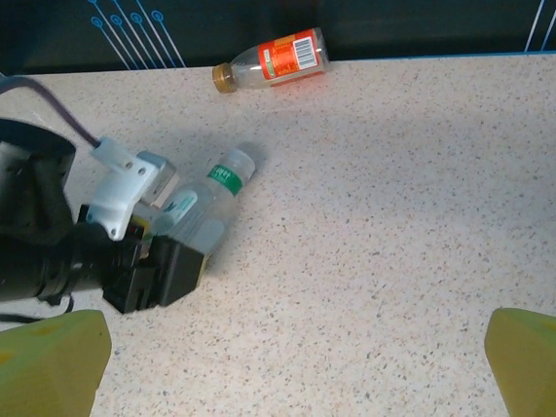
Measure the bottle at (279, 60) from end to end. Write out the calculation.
Physical size: about 15.9 cm
Endpoints: (212, 77), (325, 49)
Size in the image = sqrt((325 - 212)^2 + (77 - 49)^2) = 116 px
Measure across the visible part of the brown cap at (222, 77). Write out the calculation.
Physical size: about 3.9 cm
Endpoints: (219, 64), (227, 92)
Size in the image = sqrt((227 - 219)^2 + (92 - 64)^2) = 29 px
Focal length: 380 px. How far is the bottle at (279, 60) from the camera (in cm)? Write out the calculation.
Depth = focal length * physical size / size in the image = 380 * 15.9 / 116 = 52.1 cm
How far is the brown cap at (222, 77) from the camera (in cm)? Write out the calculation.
Depth = focal length * physical size / size in the image = 380 * 3.9 / 29 = 51.1 cm
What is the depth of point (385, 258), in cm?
37.9
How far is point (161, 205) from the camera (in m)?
0.347
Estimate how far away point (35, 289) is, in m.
0.250
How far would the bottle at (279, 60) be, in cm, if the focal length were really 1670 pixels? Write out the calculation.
Depth = focal length * physical size / size in the image = 1670 * 15.9 / 116 = 228.9 cm
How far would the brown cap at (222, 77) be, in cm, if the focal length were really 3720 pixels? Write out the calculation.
Depth = focal length * physical size / size in the image = 3720 * 3.9 / 29 = 500.3 cm
